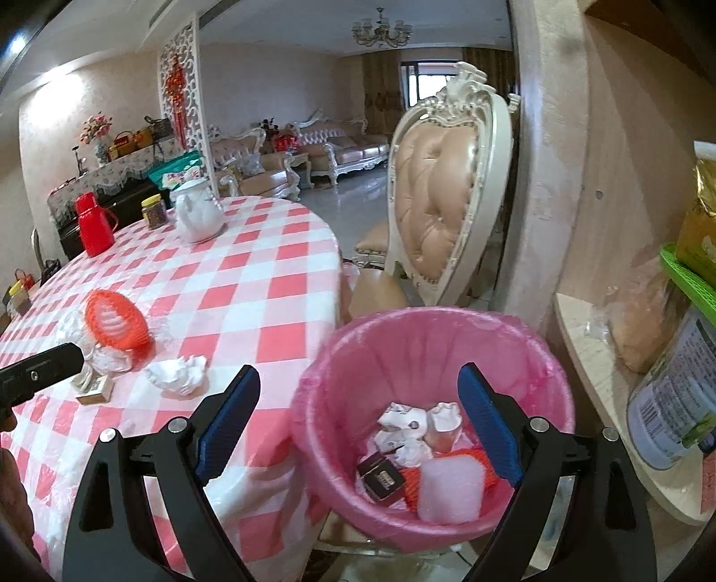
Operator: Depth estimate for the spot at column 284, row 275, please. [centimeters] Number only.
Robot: 41.2
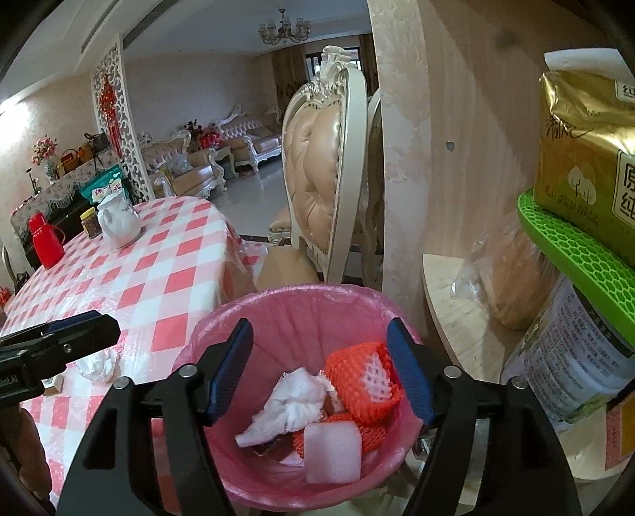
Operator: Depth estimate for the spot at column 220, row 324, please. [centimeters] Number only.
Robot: 25.0
